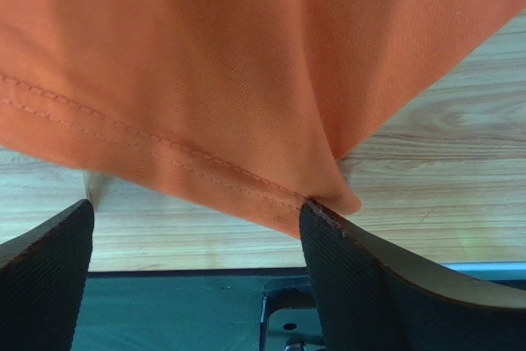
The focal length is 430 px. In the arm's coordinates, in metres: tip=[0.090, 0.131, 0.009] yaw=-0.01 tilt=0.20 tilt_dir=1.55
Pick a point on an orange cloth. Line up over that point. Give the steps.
Orange cloth: pixel (181, 56)
Going straight down, the gripper lands at: (199, 205)
Error right in the image ≈ -0.005 m
Error up in the image ≈ 0.056 m
Image right, in the arm's axes = (cos(yaw), sin(yaw)) = (cos(-0.01), sin(-0.01)) = (1.000, -0.010)
Image up, in the arm's axes = (-sin(yaw), cos(yaw)) = (0.010, 1.000)
Move = error right × image right + error up × image up = -0.005 × (1.000, -0.010) + 0.056 × (0.010, 1.000) = (-0.004, 0.056) m
New position = tip + move = (0.090, 0.131) + (-0.004, 0.056) = (0.086, 0.187) m
Distance to move = √((-0.004)² + 0.056²) = 0.056 m
Lined up before the move (within 0.02 m)? 0.056 ≥ 0.02, so no
